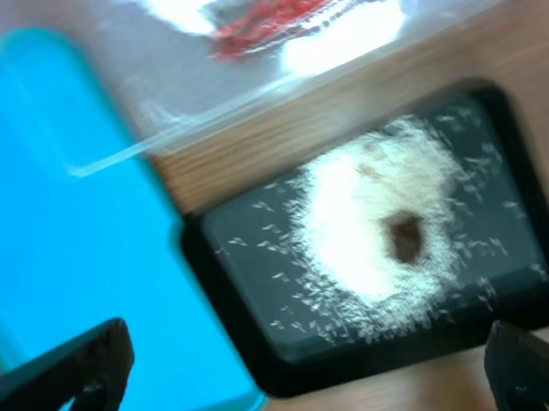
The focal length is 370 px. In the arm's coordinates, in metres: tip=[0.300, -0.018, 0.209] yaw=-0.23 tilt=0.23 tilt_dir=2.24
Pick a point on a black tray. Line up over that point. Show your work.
Black tray: at (517, 287)
Where the gripper would land: (357, 174)
Offset right in the picture: about 0.132 m
Offset up in the picture: about -0.086 m
Picture right, in the arm's axes = (cos(yaw), sin(yaw)) = (cos(-0.23), sin(-0.23)) = (0.974, -0.228)
Picture up, in the arm's axes = (-sin(yaw), cos(yaw)) = (0.228, 0.974)
Move = offset right * picture right + offset up * picture up = 0.132 * (0.974, -0.228) + (-0.086) * (0.228, 0.974) = (0.109, -0.114) m
Target = tip + move = (0.300, -0.018) + (0.109, -0.114) = (0.409, -0.132) m
Length of the move = sqrt(0.109^2 + (-0.114)^2) = 0.158 m
Lined up before moving (within 0.02 m)? 0.158 >= 0.02, so no
